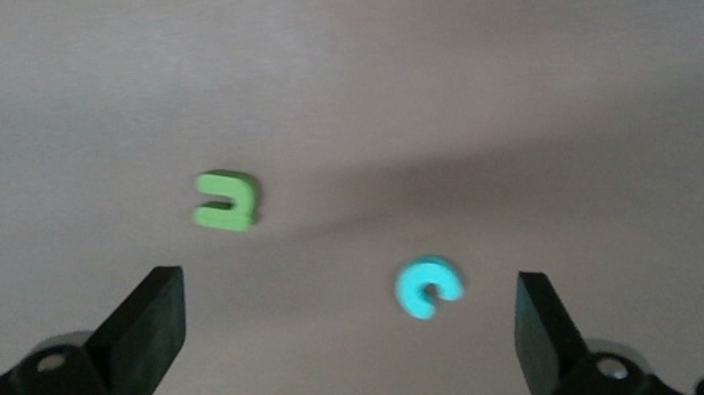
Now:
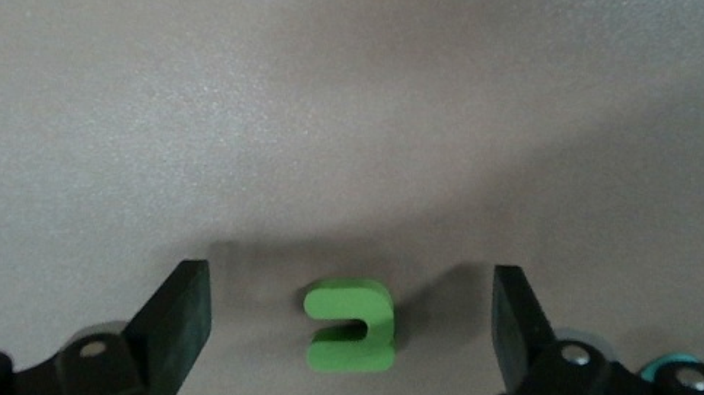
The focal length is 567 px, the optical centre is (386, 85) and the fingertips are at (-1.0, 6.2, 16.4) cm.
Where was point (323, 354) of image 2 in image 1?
[206, 215]
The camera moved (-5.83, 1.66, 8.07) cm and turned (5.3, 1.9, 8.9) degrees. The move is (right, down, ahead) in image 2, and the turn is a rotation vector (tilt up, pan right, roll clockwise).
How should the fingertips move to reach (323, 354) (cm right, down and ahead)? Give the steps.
Match in image 1: (206, 215)
Lens distortion: small
With the camera's turn undone = (206, 215) rotated by (-5.3, -1.9, -8.9) degrees = (207, 302)
Parallax in x = 207 - 323 = -116 px
Pixels from centre = 207 - 386 = -179 px
Depth = (focal length · move right - pixels from centre · move ahead) / parallax = (567 · (-5.83) - (-179) · 8.07) / (-116) = (-3305.61 - (-1444.53)) / (-116) = -1861.08 / (-116) = 16.0 cm
Right of the camera = (x - centre x) · depth / focal length = (323 - 386) · 16.0 / 567 = -1.8 cm
Down from the camera = (y - centre y) · depth / focal length = (354 - 85) · 16.0 / 567 = 7.6 cm
From the fingertips = (right, down, depth) - fingertips = (-1.8, 7.6, 16.0) - (-1.0, 6.2, 16.4) = (-0.8, 1.4, -0.4) cm
Between the fingers? maybe
